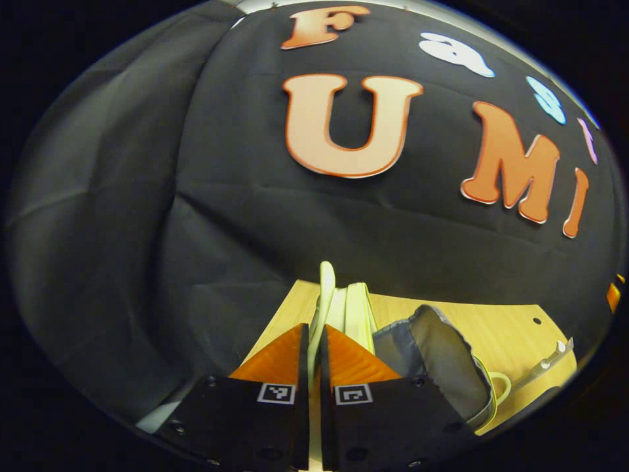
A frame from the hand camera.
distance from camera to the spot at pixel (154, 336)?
46.2 cm
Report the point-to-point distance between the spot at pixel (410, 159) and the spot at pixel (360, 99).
20.7 cm
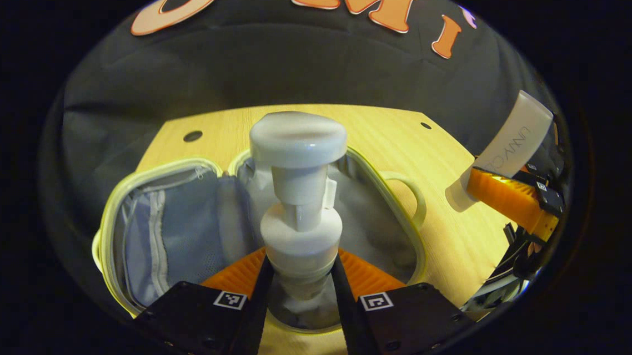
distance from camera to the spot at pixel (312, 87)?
49.7 cm
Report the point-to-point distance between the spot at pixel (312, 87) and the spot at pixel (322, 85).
3.2 cm
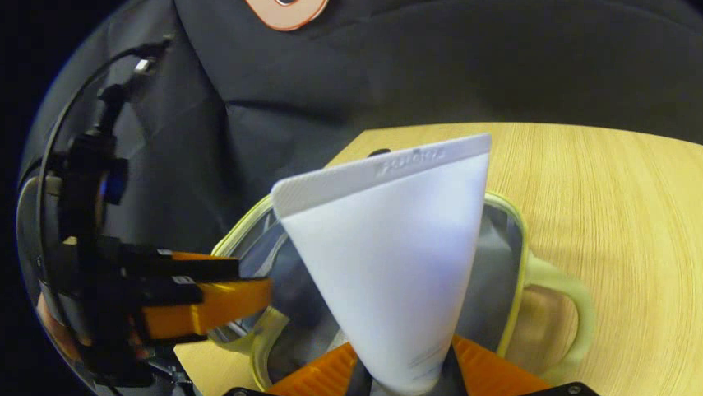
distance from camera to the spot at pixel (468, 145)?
6.8 cm
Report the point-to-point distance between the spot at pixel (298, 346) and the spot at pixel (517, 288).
22.8 cm
